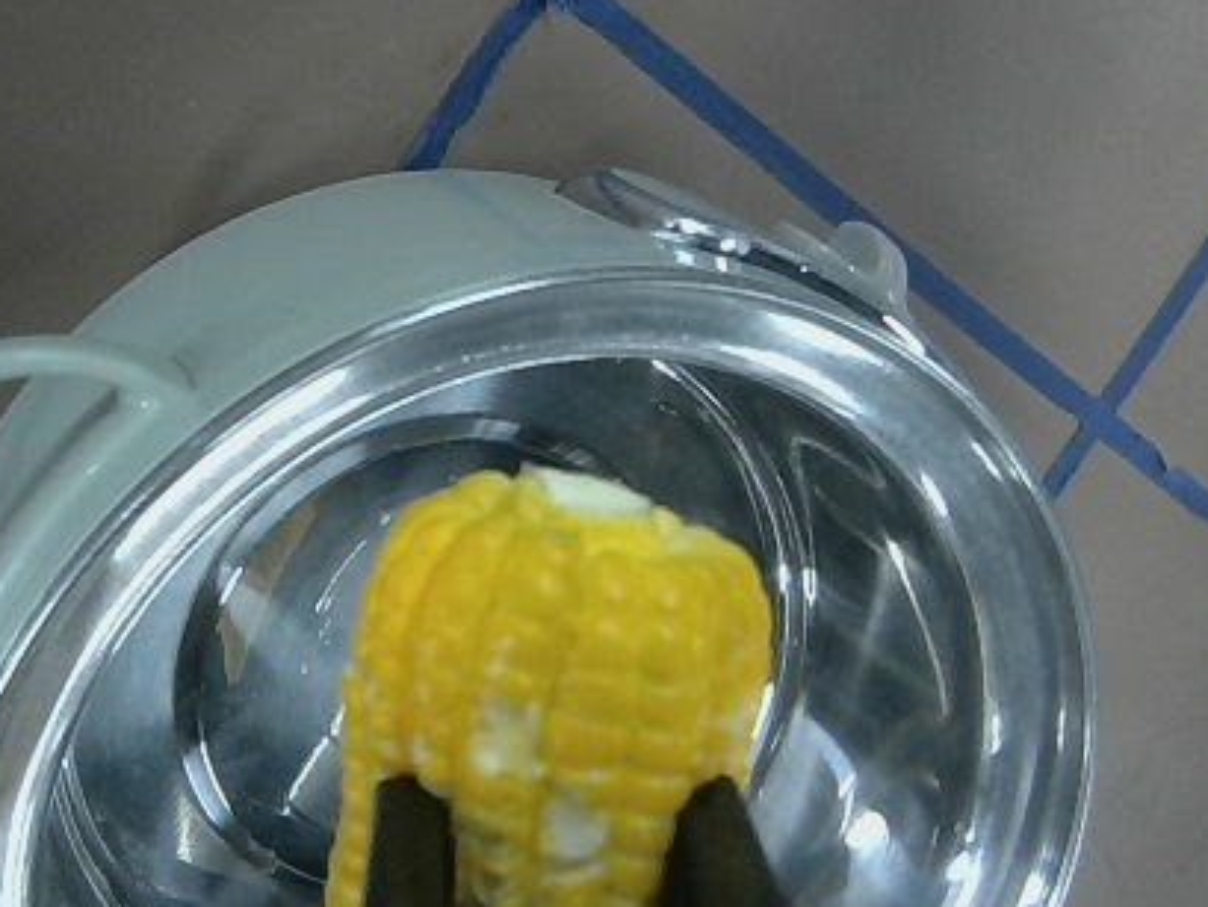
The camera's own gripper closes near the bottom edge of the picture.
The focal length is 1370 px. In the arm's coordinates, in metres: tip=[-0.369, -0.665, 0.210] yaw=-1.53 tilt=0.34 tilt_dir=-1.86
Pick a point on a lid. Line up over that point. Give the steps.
Lid: pixel (905, 645)
Where the gripper would land: (551, 862)
Error right in the picture ≈ 0.141 m
Error up in the picture ≈ -0.046 m (as if seen from straight overhead; perspective puts the point's pixel above the landing spot)
Picture right, in the arm's axes = (cos(yaw), sin(yaw)) = (cos(-1.53), sin(-1.53)) = (0.041, -0.999)
Picture up, in the arm's axes = (-sin(yaw), cos(yaw)) = (0.999, 0.041)
Move = error right * picture right + error up * picture up = 0.141 * (0.041, -0.999) + (-0.046) * (0.999, 0.041) = (-0.040, -0.143) m
New position = tip + move = (-0.369, -0.665) + (-0.040, -0.143) = (-0.409, -0.808) m
Distance to move = sqrt((-0.040)^2 + (-0.143)^2) = 0.148 m
Lined up before the move (within 0.02 m)? 0.148 >= 0.02, so no
